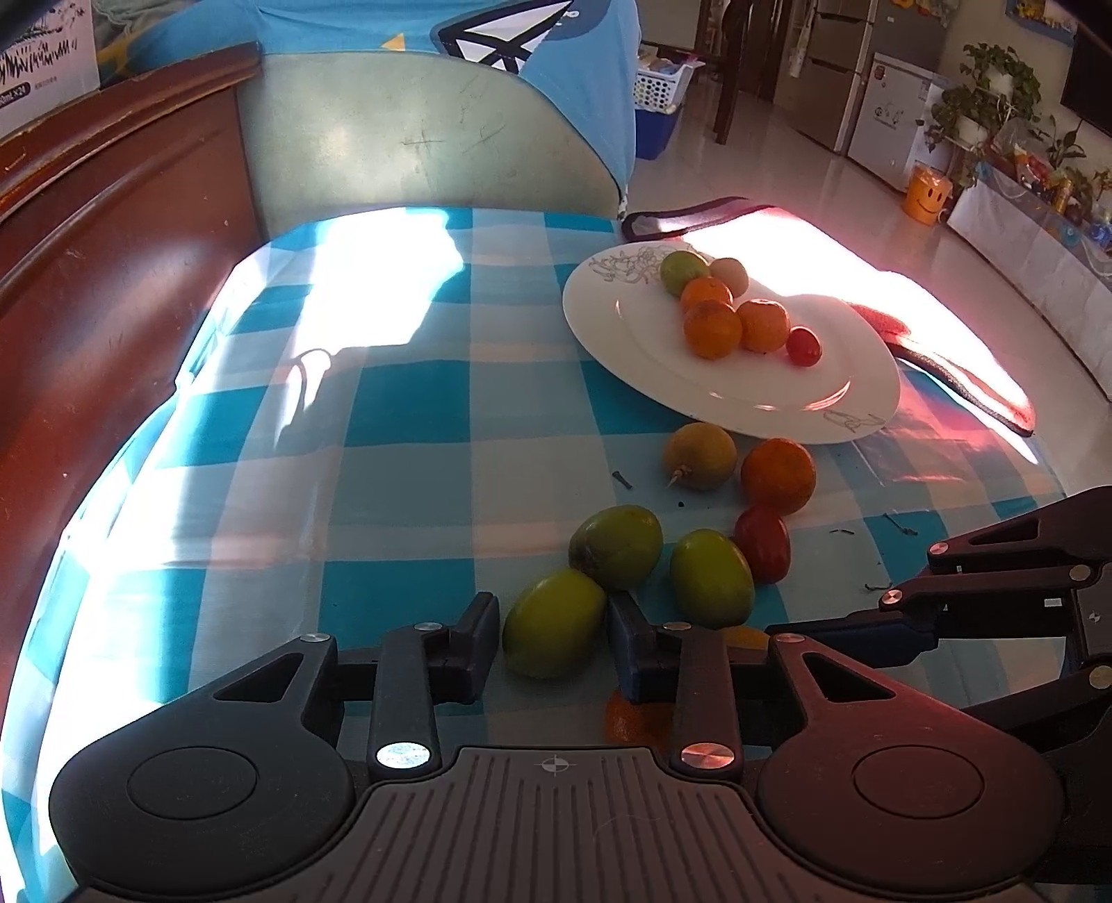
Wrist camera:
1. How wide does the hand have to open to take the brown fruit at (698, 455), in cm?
I'd estimate 3.0 cm.
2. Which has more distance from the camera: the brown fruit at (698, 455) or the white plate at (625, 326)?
The more distant is the white plate.
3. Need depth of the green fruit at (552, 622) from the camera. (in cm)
Somewhere near 14.1 cm.
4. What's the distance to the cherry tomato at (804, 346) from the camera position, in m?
About 0.257 m.
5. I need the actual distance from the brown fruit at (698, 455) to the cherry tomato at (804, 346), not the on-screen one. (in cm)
My estimate is 11.8 cm.
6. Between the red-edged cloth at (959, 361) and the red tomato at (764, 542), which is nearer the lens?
Going with the red tomato.
